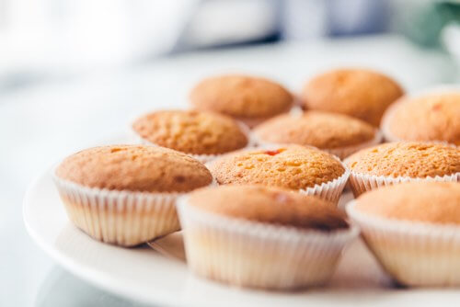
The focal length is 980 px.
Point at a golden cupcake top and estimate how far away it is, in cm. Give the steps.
Pixel: (270, 207)
Edge pixels: (189, 196), (343, 218)
Size in pixels = √((343 − 189)² + (218 − 196)²) = 156 px
Real size ≈ 6.2 cm
Depth = focal length × real size ÷ size in pixels = 980 × 6.2 ÷ 156 = 38.9 cm
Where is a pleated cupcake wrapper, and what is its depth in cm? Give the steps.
Pixel: (258, 250)
Edge pixels: (185, 241), (336, 261)
Size in pixels = √((336 − 185)² + (261 − 241)²) = 152 px
Real size ≈ 6.0 cm
Depth = focal length × real size ÷ size in pixels = 980 × 6.0 ÷ 152 = 38.7 cm
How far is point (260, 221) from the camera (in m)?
0.38
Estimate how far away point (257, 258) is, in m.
0.38
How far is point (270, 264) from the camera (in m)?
0.38
